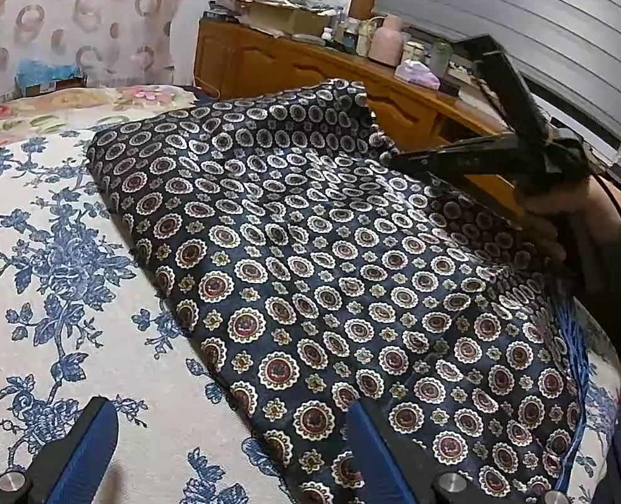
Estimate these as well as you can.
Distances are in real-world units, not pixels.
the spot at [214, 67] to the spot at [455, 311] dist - 216.9 centimeters
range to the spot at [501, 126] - 134.2 centimeters
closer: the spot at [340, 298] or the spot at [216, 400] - the spot at [216, 400]
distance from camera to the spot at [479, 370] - 18.4 centimeters
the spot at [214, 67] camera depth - 199.9 centimeters
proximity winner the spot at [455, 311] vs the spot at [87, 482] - the spot at [87, 482]
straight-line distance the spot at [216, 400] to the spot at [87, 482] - 7.7 centimeters
